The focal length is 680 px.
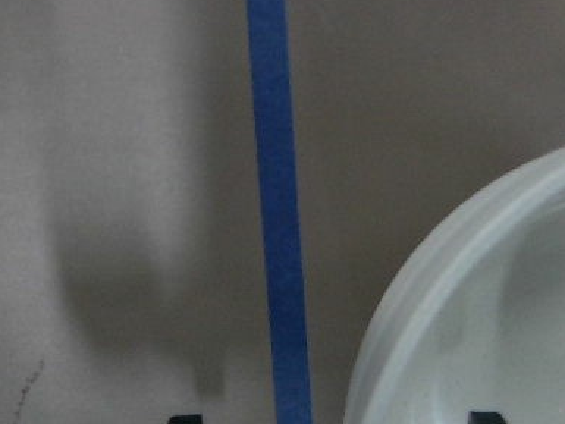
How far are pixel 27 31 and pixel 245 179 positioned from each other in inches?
2.60

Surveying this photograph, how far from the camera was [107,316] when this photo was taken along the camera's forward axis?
0.18m

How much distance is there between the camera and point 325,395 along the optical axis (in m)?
0.19

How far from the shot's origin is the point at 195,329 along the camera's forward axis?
18.5 centimetres

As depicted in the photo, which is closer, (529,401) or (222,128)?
(222,128)

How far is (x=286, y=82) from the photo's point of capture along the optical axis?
7.01 inches

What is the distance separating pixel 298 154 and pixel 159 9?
0.05 m

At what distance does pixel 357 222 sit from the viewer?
0.610 feet

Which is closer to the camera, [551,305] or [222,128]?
[222,128]

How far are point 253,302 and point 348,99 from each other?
2.39 inches

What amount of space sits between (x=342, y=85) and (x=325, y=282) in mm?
54

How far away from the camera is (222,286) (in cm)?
18.4

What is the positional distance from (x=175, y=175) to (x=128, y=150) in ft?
0.04

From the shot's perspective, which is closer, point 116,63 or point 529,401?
point 116,63

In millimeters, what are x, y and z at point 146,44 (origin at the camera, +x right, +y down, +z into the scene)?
(-35, -43, 172)

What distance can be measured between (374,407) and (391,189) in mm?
58

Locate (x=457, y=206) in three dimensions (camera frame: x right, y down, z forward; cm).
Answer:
(4.8, -0.2, 18.9)

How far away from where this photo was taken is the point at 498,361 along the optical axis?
20.1cm

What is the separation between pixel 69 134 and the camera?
6.83 inches

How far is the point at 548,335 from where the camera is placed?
0.20 m

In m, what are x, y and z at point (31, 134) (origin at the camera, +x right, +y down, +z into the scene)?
(-0.064, -0.020, 0.172)
